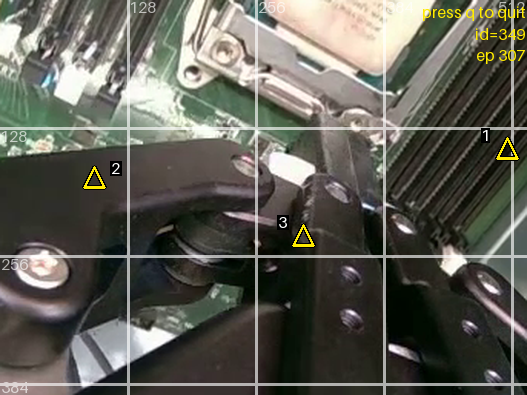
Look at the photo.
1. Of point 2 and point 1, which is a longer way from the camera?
point 1
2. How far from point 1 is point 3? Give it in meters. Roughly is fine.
about 0.13 meters
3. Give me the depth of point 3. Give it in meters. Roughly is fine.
about 0.10 meters
